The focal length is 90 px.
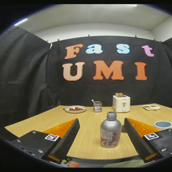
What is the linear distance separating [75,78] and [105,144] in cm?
89.2

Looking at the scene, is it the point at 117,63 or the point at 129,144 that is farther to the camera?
the point at 117,63

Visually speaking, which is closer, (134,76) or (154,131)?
(154,131)

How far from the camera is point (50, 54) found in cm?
112.7

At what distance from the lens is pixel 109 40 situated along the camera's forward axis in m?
0.92

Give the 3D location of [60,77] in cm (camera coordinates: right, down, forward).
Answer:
(-33.4, -12.7, 108.0)

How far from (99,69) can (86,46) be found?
1.261 feet

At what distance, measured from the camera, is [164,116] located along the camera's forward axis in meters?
0.36

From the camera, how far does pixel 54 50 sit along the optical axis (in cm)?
111.6

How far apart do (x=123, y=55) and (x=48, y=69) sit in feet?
3.26

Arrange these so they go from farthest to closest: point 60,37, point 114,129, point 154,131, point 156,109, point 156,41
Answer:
point 60,37 > point 156,41 > point 156,109 > point 114,129 > point 154,131

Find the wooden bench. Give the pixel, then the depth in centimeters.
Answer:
[88,139], 28.4 centimeters

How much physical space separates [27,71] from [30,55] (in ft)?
0.71

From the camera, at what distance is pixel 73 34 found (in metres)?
1.09

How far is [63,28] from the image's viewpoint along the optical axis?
45.24 inches

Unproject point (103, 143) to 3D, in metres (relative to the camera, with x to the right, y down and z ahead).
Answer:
(0.045, 0.200, 0.209)

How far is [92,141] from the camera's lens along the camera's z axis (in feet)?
0.87

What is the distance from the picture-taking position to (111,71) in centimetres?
91.3
